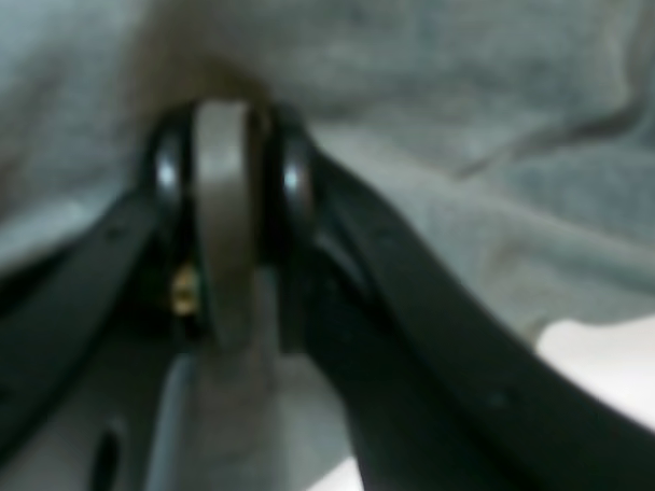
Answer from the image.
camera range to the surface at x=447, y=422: 6 cm
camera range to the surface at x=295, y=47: 12 cm
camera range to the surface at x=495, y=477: 6 cm
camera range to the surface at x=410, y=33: 12 cm
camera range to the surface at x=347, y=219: 9 cm
